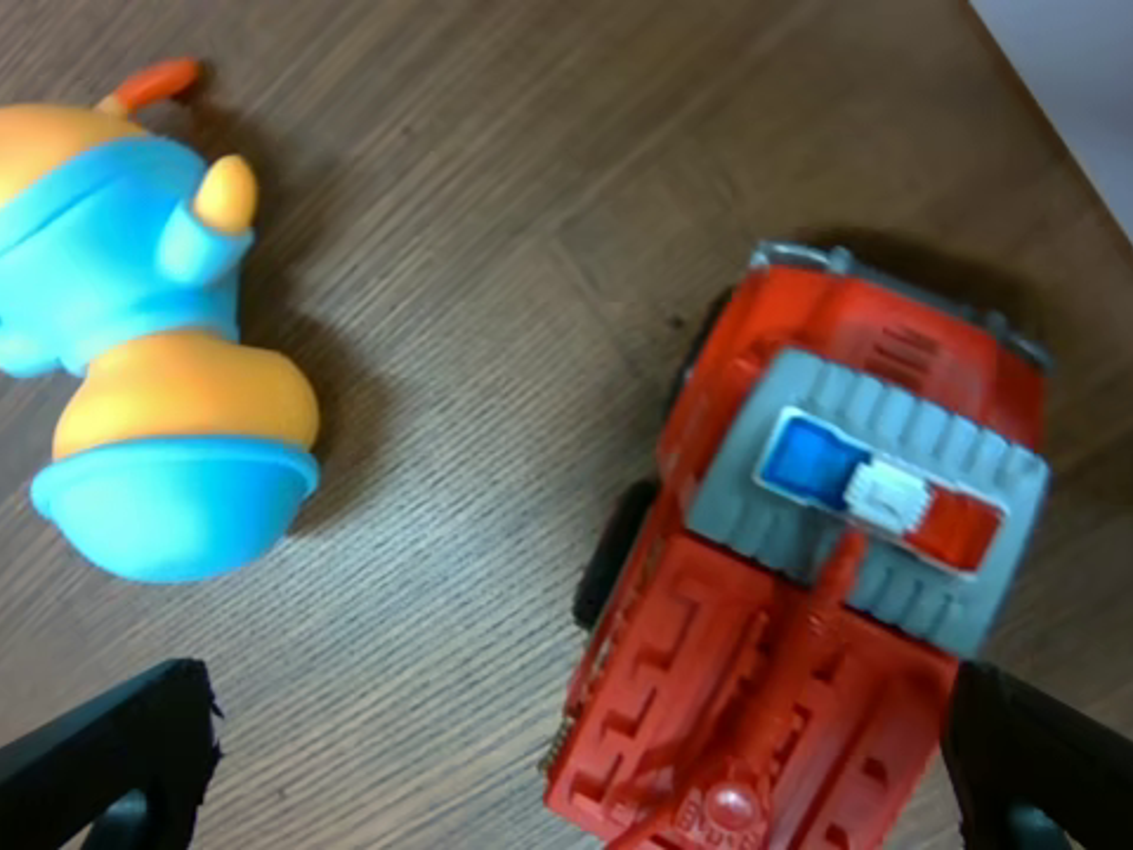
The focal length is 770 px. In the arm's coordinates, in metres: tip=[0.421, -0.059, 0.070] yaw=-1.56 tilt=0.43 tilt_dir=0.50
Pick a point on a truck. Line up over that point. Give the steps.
Truck: pixel (794, 586)
Spot straight below the gripper: (593, 663)
Offset right in the image ~ 0.026 m
Offset up in the image ~ 0.013 m
Image right, in the arm's axes = (cos(yaw), sin(yaw)) = (cos(-1.56), sin(-1.56)) = (0.011, -1.000)
Image up, in the arm's axes = (-sin(yaw), cos(yaw)) = (1.000, 0.011)
Move = offset right * image right + offset up * image up = 0.026 * (0.011, -1.000) + 0.013 * (1.000, 0.011) = (0.013, -0.026) m
Target = tip + move = (0.421, -0.059) + (0.013, -0.026) = (0.434, -0.085) m
Length of the move = sqrt(0.013**2 + (-0.026)**2) = 0.029 m
Lined up before moving (within 0.02 m)? 0.029 >= 0.02, so no
